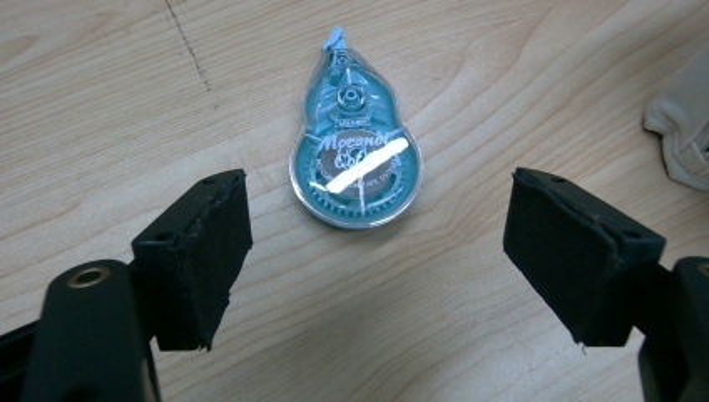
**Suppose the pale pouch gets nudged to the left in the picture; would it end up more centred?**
Yes

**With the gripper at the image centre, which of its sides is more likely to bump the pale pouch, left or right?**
Right

